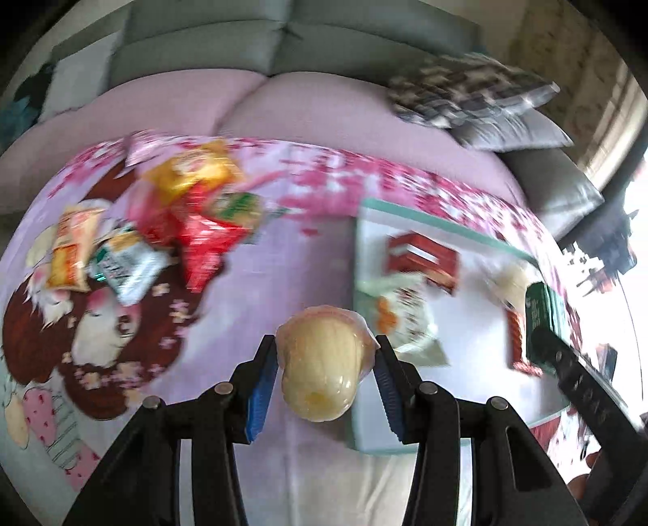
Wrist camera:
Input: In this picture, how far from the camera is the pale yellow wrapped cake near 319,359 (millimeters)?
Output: About 94 mm
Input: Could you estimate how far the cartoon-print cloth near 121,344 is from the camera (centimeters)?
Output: About 15.2 cm
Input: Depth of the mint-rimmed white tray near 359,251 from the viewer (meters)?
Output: About 0.207 m
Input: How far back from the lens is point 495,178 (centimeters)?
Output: About 44.2 cm
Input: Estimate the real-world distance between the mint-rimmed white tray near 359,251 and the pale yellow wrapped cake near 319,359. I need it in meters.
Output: About 0.130 m
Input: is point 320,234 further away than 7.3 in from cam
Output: Yes
